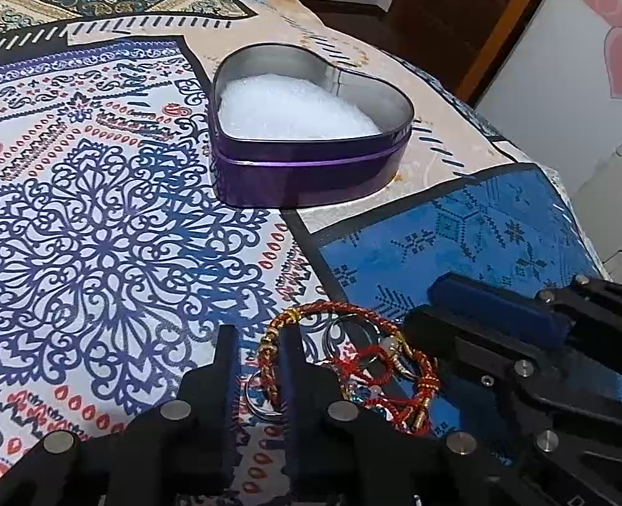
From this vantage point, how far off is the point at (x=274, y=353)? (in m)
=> 0.129 metres
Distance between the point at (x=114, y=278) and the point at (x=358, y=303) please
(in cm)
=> 9.4 centimetres
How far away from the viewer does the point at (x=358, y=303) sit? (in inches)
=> 5.9 inches
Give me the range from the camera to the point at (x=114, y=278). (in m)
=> 0.129 metres
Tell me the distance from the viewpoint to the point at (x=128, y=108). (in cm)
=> 18.9 centimetres
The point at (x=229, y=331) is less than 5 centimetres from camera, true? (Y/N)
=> N
